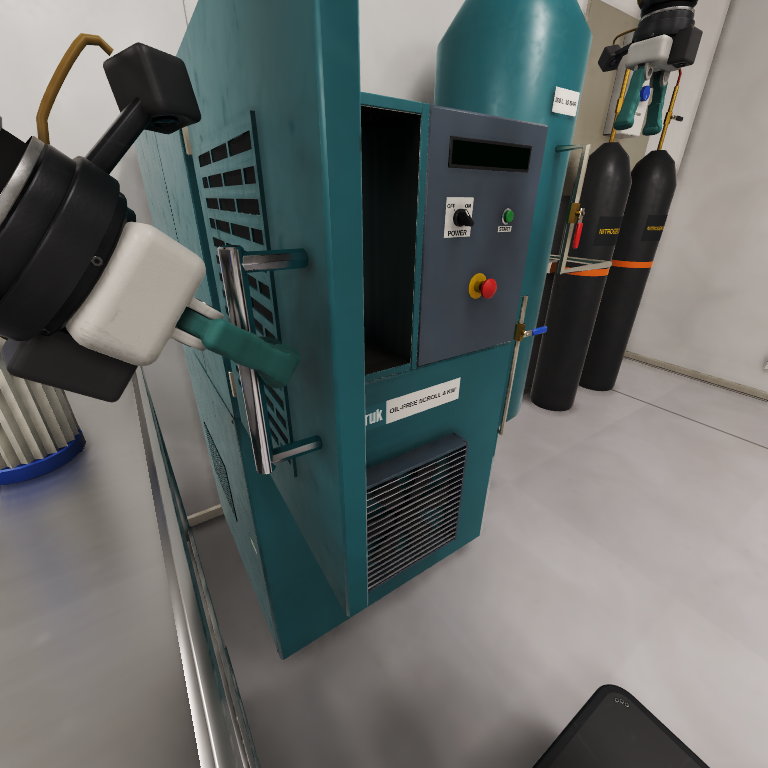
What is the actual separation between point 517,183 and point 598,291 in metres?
1.281

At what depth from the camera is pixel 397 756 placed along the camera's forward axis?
2.542ft

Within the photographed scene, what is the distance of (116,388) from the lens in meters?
0.153

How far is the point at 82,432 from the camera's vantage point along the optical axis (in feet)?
1.043

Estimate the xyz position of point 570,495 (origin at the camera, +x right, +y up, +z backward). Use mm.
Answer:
(726, -434, -1465)

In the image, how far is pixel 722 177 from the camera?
211.3cm

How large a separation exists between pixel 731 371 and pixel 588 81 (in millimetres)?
1871

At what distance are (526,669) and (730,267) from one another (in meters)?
2.487

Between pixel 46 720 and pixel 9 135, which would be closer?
pixel 9 135

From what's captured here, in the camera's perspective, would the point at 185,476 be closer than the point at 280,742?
No

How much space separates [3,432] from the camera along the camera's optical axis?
0.818ft

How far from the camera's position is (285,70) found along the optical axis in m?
0.174

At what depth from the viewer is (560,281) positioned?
1.813 m

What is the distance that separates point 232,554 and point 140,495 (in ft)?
3.663

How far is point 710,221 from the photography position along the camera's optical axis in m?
2.200

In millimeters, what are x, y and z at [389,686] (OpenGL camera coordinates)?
(13, -712, -886)

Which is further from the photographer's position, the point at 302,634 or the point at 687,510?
the point at 687,510

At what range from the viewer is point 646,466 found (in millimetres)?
1630

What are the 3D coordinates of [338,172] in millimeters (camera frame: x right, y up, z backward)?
(-20, 94, -168)

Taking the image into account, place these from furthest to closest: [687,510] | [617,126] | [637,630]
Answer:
[687,510], [637,630], [617,126]

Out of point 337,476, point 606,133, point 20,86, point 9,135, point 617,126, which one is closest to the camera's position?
point 9,135

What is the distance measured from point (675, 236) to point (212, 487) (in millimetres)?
2927

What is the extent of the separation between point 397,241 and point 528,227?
30.7cm
